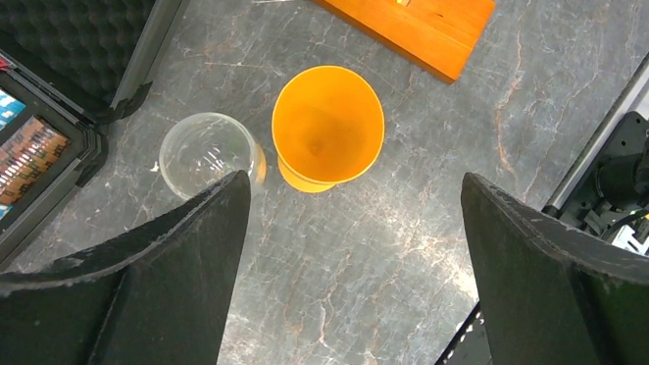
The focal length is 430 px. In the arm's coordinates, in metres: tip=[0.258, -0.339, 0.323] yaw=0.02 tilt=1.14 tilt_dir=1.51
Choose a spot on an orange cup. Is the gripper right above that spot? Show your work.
Orange cup: pixel (329, 124)
Going straight down, the gripper lands at: (311, 221)
Offset right in the image ≈ 0.006 m
Offset up in the image ≈ 0.069 m
Image right, in the arm's axes = (cos(yaw), sin(yaw)) = (cos(0.02), sin(0.02)) = (1.000, 0.020)
Image up, in the arm's axes = (-sin(yaw), cos(yaw)) = (-0.020, 1.000)
Move = offset right × image right + offset up × image up = 0.006 × (1.000, 0.020) + 0.069 × (-0.020, 1.000) = (0.005, 0.069) m
Target = tip + move = (0.258, -0.339) + (0.005, 0.069) = (0.263, -0.270) m
Distance to move = √(0.005² + 0.069²) = 0.069 m
Lined up (within 0.02 m)? 0.069 ≥ 0.02, so no
